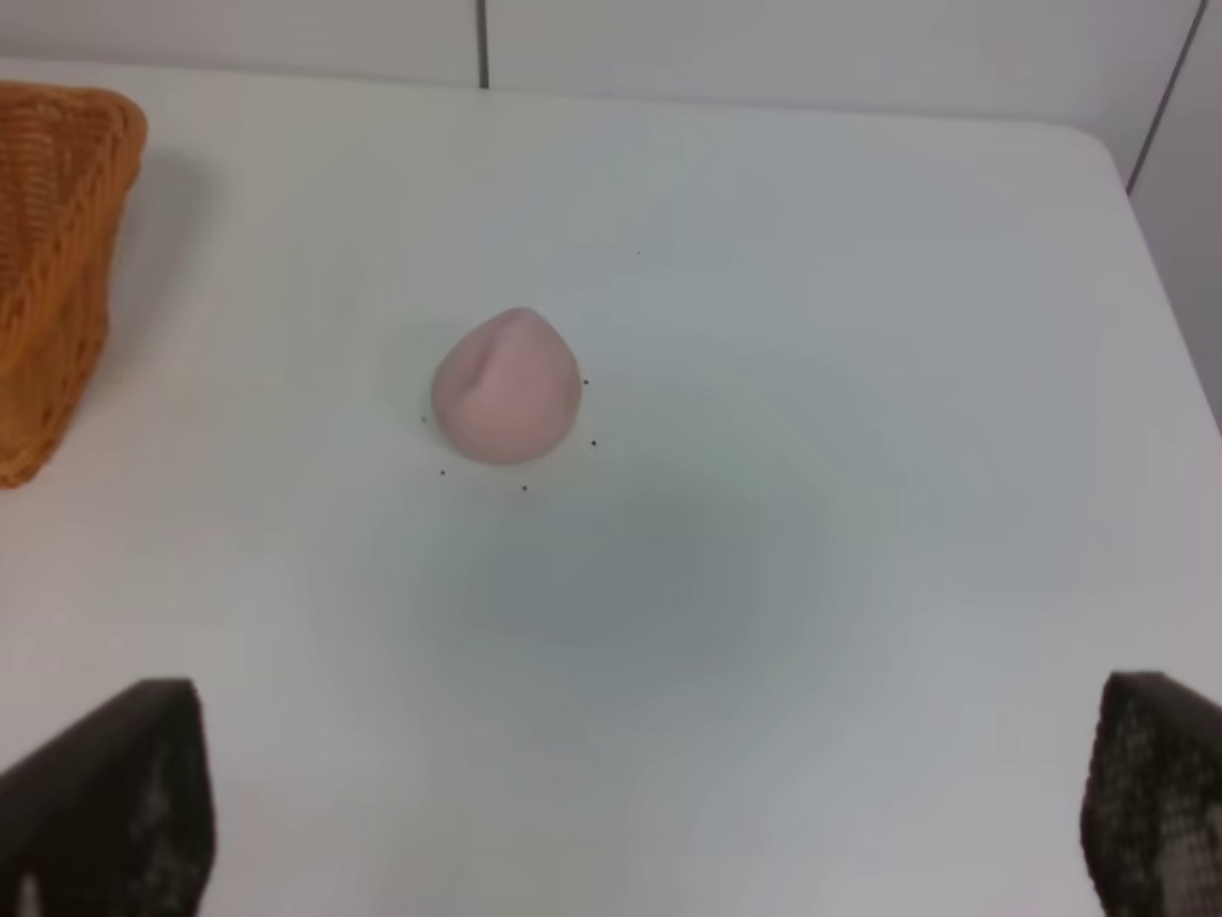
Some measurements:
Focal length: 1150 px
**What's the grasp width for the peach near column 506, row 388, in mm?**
~66 mm

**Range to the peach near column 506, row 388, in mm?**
~475 mm

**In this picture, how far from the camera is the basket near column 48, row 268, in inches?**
~18.0 in

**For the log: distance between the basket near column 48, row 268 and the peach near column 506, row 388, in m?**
~0.184 m

